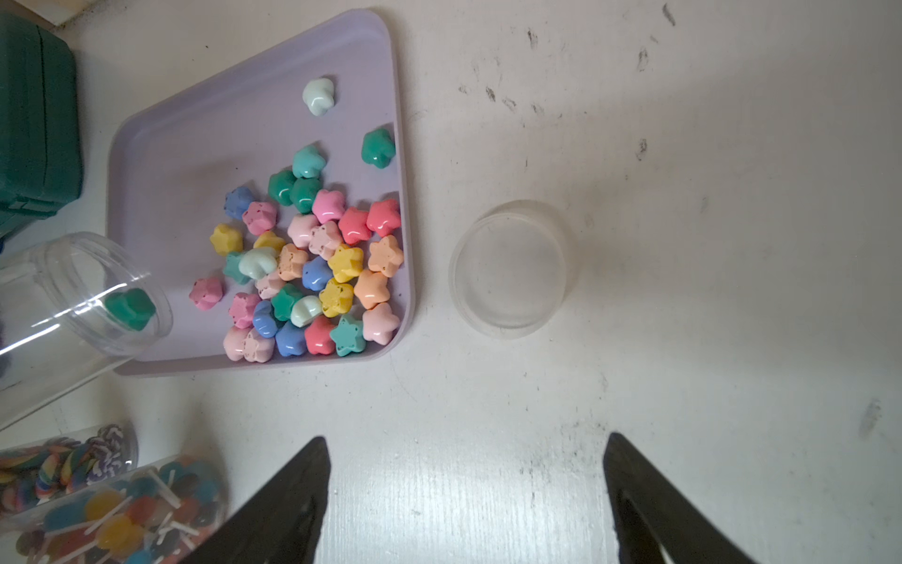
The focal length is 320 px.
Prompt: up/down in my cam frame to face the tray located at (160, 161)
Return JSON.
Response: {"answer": "up"}

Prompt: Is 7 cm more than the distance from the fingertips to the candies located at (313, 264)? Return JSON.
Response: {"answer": false}

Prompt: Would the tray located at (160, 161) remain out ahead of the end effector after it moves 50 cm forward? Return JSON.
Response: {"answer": false}

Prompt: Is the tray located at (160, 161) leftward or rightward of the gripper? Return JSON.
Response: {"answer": "left"}

